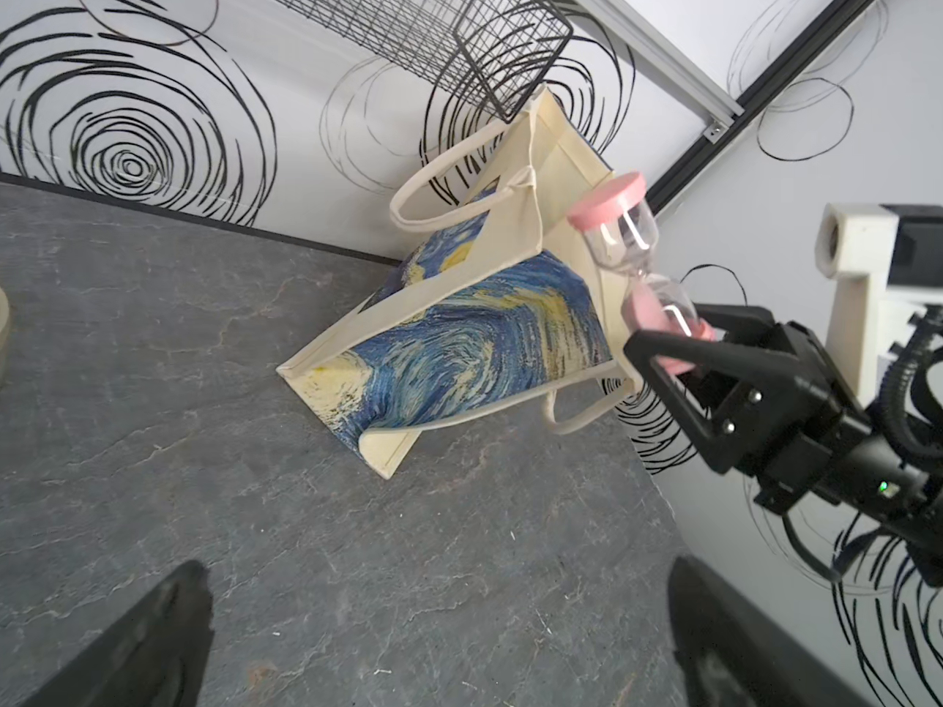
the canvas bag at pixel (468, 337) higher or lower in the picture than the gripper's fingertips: higher
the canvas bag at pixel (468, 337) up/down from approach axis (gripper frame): down by 14.9 cm
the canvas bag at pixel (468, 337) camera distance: 45.1 cm
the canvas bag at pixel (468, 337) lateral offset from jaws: right by 2.8 cm
